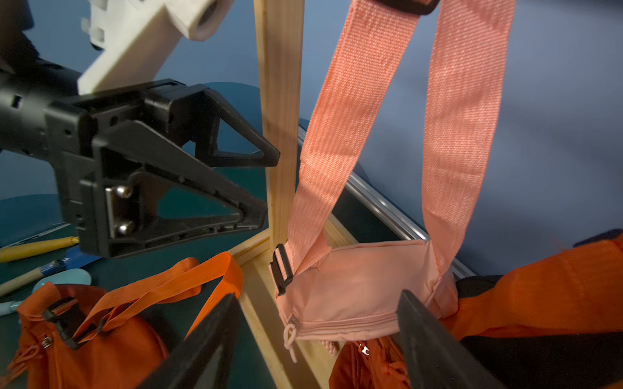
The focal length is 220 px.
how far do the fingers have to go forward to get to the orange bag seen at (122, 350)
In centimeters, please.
Approx. 11.4cm.
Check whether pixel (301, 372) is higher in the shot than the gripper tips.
No.
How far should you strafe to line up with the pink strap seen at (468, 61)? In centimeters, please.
About 8.2cm to the right.
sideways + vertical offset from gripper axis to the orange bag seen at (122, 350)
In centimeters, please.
You'd go 27.2cm to the left and 24.4cm down.
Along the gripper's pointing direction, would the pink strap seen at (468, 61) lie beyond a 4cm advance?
yes
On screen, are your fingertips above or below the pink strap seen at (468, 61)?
The fingertips appear below the pink strap seen at (468, 61) in the shot.
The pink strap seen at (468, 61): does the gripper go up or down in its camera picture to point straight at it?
Up, as the camera sees it.
